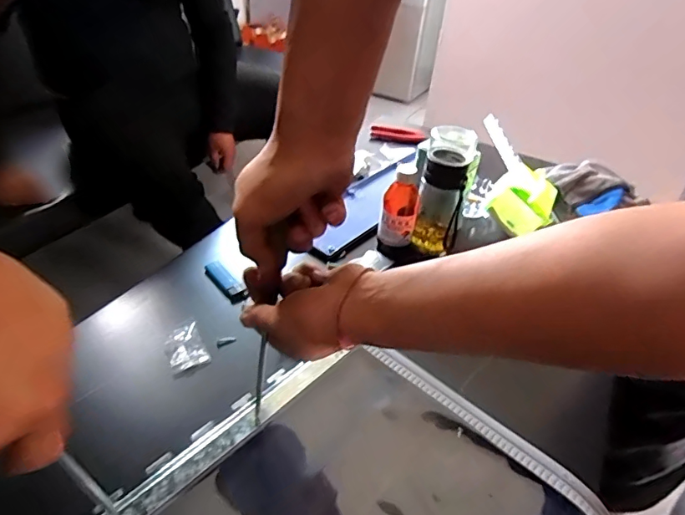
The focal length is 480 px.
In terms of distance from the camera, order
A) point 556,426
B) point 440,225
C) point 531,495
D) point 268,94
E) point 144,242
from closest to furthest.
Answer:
point 531,495, point 556,426, point 440,225, point 268,94, point 144,242

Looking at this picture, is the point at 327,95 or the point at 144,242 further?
the point at 144,242

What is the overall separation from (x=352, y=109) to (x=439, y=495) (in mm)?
382

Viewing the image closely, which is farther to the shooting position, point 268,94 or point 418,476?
point 268,94

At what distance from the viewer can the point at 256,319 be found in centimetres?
41.6

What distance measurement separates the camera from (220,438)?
0.483 metres

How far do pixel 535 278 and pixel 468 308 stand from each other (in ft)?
0.143

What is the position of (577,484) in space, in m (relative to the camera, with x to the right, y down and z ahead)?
(0.231, 0.223, 0.473)

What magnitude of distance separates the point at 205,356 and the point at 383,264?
30.6 centimetres

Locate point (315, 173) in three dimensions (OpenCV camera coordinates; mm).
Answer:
(-20, -61, 350)

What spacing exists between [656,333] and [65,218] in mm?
1013

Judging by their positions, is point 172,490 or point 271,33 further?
point 271,33

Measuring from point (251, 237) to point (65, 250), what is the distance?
1.087 metres

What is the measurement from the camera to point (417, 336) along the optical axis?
1.053 ft

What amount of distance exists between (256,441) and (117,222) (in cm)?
101.7

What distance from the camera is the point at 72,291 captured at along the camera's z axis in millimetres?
1263

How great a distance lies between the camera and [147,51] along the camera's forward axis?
3.365 feet

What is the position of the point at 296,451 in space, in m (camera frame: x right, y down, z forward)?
(-0.047, 0.196, 0.486)

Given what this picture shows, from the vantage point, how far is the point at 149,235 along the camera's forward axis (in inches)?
54.18

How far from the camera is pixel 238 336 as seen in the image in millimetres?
601

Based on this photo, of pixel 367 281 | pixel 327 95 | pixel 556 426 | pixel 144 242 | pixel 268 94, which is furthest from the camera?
pixel 144 242

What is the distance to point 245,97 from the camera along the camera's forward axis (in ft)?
3.697

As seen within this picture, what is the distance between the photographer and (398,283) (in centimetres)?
34.6
